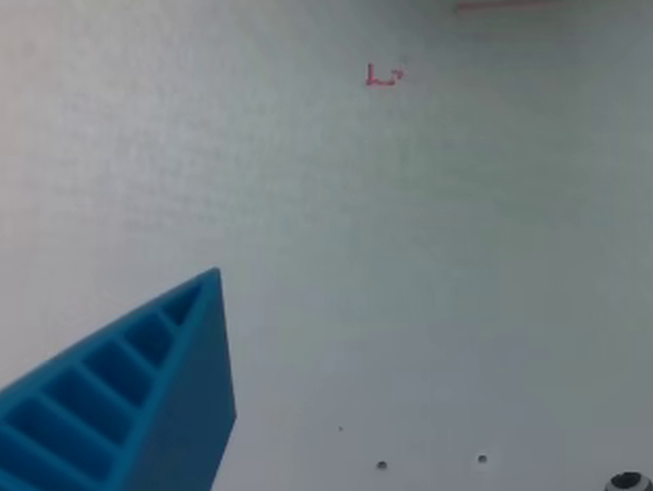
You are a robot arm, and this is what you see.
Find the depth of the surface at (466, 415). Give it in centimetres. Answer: About 36.6 centimeters from the camera.
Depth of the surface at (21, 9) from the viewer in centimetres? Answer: Roughly 32.5 centimeters from the viewpoint.
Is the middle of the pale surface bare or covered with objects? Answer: Bare
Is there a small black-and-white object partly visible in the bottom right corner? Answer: Yes, a small black-and-white object is partly visible there.
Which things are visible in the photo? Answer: Blue ribbed wedge, pale surface, red marks, small dark dots, black-and-white object
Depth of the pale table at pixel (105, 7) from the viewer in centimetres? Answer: The depth is 32.3 centimeters.
